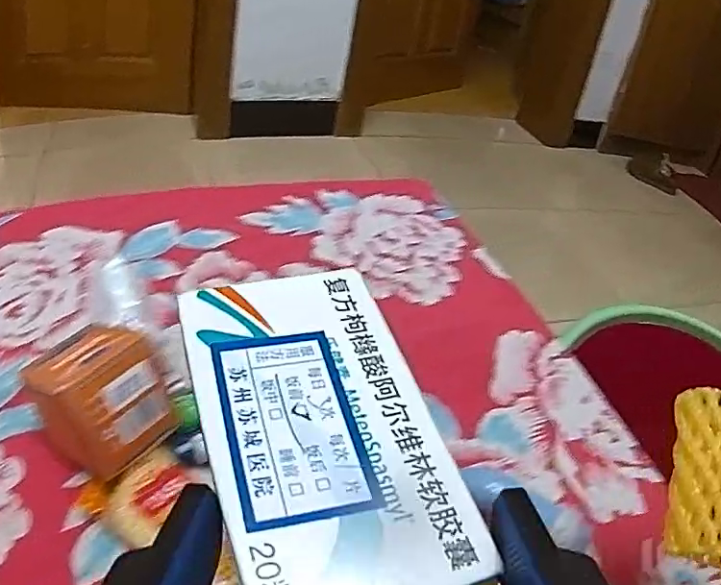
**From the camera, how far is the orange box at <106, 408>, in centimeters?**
20.6 centimeters

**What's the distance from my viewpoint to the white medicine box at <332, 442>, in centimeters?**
11.8 centimeters

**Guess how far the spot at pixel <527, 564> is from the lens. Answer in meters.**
0.090 meters

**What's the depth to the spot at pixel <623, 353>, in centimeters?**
44.2 centimeters

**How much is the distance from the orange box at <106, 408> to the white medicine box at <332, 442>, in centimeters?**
12.7 centimeters

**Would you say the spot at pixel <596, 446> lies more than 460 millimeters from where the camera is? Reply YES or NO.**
NO

